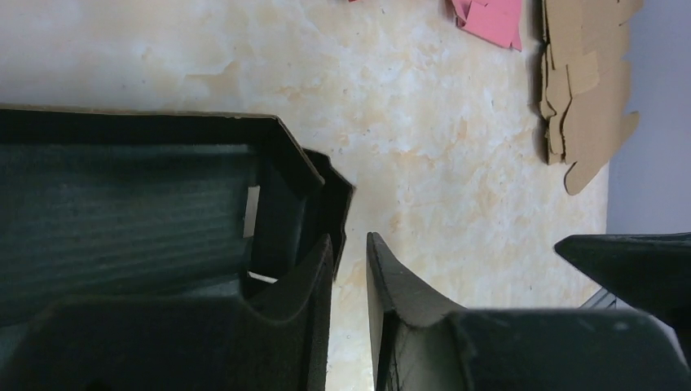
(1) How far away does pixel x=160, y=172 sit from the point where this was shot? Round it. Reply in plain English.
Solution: Seen from the camera, pixel x=160, y=172 lies at a depth of 0.16 metres.
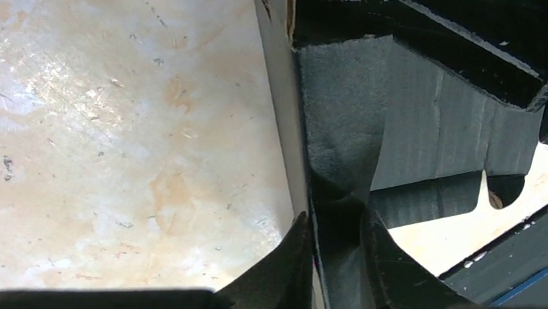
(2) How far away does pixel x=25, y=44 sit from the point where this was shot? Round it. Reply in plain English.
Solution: Seen from the camera, pixel x=25, y=44 lies at a depth of 0.16 metres.
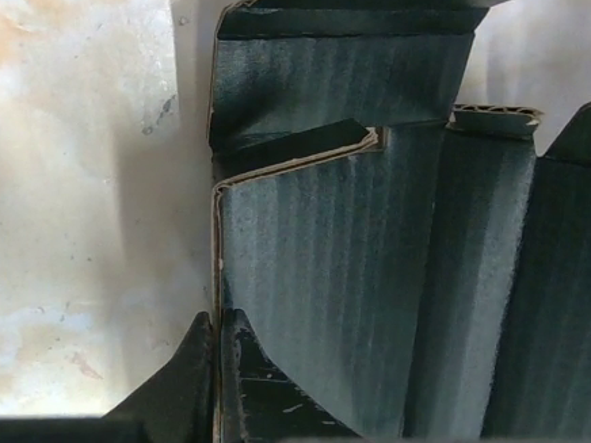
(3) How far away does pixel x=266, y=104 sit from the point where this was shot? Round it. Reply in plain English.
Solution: Seen from the camera, pixel x=266, y=104 lies at a depth of 0.15 metres.
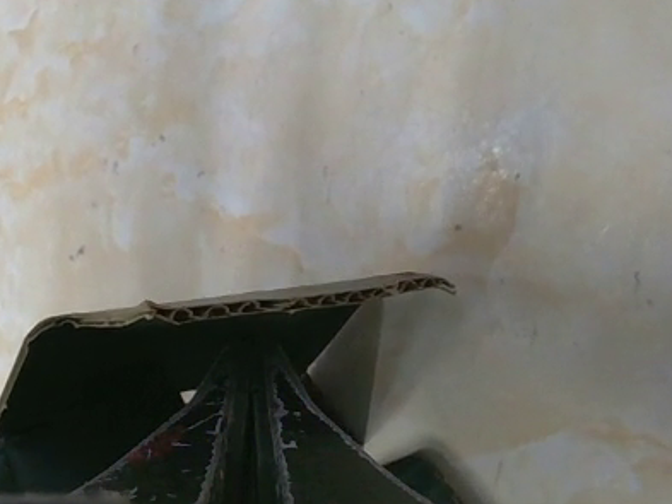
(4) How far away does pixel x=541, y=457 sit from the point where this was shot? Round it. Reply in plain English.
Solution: Seen from the camera, pixel x=541, y=457 lies at a depth of 0.14 metres.
